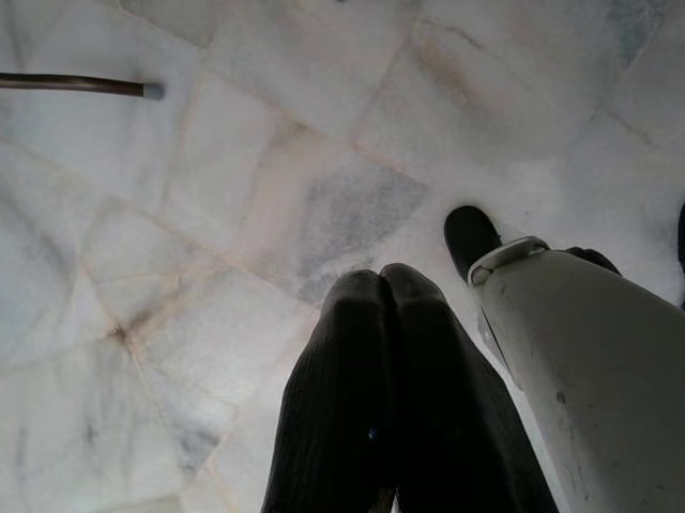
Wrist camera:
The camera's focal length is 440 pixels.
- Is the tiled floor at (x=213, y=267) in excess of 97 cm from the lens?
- No.
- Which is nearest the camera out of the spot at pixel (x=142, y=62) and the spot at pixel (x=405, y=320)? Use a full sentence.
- In the comparison between the spot at pixel (x=142, y=62) and the spot at pixel (x=405, y=320), the closer to the camera is the spot at pixel (x=405, y=320).
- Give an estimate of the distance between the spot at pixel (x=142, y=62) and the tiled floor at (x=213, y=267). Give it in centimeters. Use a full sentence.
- From the spot at pixel (x=142, y=62) to the tiled floor at (x=213, y=267) it is 37.6 cm.
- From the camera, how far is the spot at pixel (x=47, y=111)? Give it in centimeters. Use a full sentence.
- The z-distance from the camera to the spot at pixel (x=47, y=111) is 81.6 cm.
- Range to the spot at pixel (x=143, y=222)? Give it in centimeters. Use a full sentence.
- The depth of the spot at pixel (x=143, y=222) is 77.0 cm.
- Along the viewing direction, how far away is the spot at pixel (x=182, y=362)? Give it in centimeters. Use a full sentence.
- From where the picture was taken, the spot at pixel (x=182, y=362) is about 78.1 cm away.
